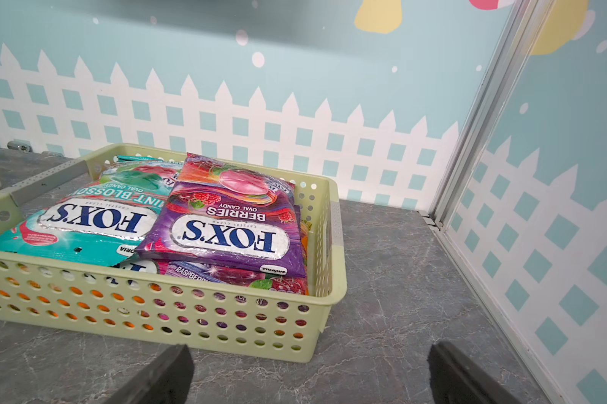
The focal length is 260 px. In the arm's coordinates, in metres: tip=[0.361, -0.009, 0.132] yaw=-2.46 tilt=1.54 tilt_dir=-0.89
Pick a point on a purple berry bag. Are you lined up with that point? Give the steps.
Purple berry bag: at (225, 222)
Spot straight below the gripper: below the image
Offset right in the image ≈ -0.074 m
Offset up in the image ≈ 0.142 m
Image right, in the arm's axes = (cos(yaw), sin(yaw)) = (cos(-2.46), sin(-2.46)) = (-0.777, -0.630)
Image up, in the arm's axes = (-sin(yaw), cos(yaw)) = (0.630, -0.777)
Move = offset right · image right + offset up · image up = -0.074 · (-0.777, -0.630) + 0.142 · (0.630, -0.777) = (0.147, -0.064) m
Target = tip + move = (0.361, -0.009) + (0.147, -0.064) = (0.508, -0.073) m
Distance to move = √(0.147² + (-0.064)²) = 0.160 m
Lined up (within 0.02 m)? 0.160 ≥ 0.02, so no
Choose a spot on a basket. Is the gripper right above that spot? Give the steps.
Basket: at (63, 295)
Spot straight below the gripper: below the image
Offset right in the image ≈ -0.179 m
Offset up in the image ≈ 0.082 m
Image right, in the arm's axes = (cos(yaw), sin(yaw)) = (cos(-2.46), sin(-2.46)) = (-0.777, -0.630)
Image up, in the arm's axes = (-sin(yaw), cos(yaw)) = (0.630, -0.777)
Move = offset right · image right + offset up · image up = -0.179 · (-0.777, -0.630) + 0.082 · (0.630, -0.777) = (0.191, 0.049) m
Target = tip + move = (0.361, -0.009) + (0.191, 0.049) = (0.552, 0.040) m
Distance to move = √(0.191² + 0.049²) = 0.197 m
Lined up (within 0.02 m)? 0.197 ≥ 0.02, so no
